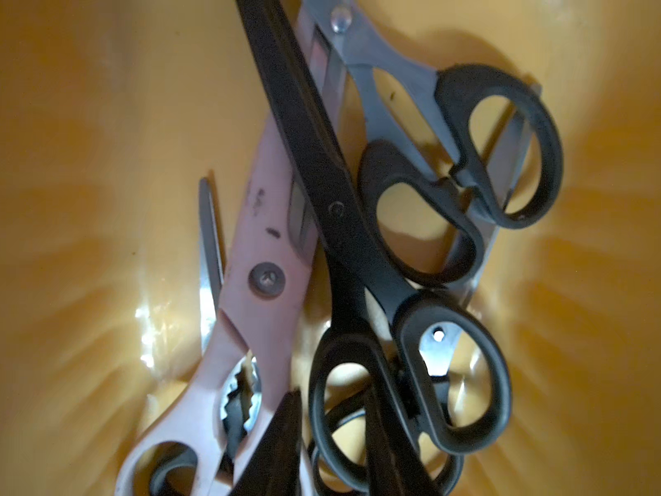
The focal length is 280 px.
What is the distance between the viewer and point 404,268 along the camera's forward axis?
0.088 metres

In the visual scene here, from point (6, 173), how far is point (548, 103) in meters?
0.145

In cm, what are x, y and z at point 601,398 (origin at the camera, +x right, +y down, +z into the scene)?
(7.3, 3.8, 7.4)

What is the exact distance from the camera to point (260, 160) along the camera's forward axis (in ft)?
0.261

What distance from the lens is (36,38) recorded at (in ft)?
0.195

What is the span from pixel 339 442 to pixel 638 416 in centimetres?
10.1

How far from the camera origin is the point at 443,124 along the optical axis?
0.265 feet

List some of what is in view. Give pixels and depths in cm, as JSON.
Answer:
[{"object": "long black scissors", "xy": [326, 193], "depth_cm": 7.5}]

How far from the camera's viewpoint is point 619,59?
0.077 meters

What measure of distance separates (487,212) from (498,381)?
1.96 inches

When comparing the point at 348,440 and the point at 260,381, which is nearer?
the point at 260,381

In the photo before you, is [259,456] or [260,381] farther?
[260,381]

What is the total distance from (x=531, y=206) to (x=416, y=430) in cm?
8.0

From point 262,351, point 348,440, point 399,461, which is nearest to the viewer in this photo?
point 399,461

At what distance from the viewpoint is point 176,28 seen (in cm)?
7.6

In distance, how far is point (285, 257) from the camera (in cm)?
8.3

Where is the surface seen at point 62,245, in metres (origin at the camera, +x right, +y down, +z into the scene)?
(-0.072, -0.001, 0.075)

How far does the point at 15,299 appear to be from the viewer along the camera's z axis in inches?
2.66
